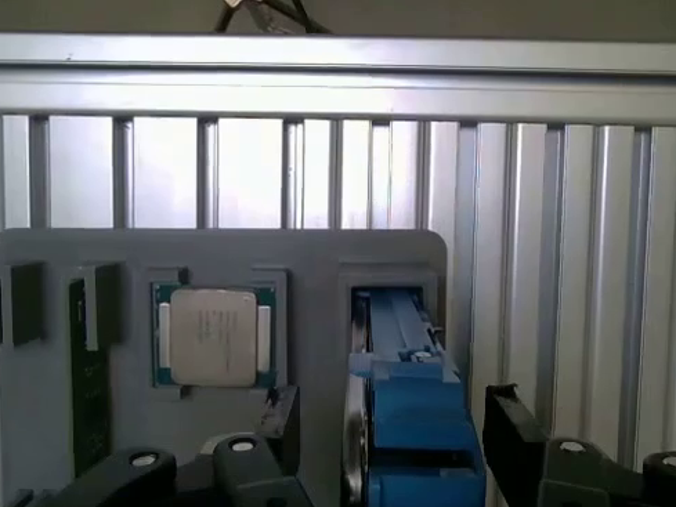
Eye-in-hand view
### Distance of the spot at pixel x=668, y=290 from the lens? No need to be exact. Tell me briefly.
Relative to the camera, the spot at pixel x=668, y=290 sits at a depth of 25 centimetres.

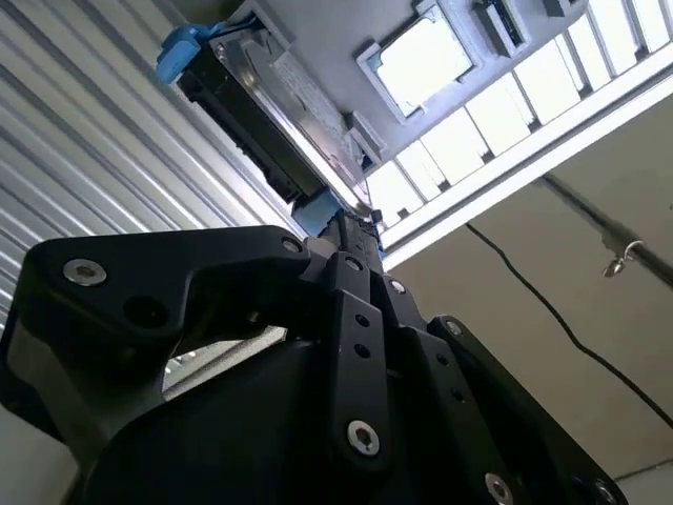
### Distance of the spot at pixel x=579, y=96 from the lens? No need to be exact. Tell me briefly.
Relative to the camera, the spot at pixel x=579, y=96 sits at a depth of 30 centimetres.

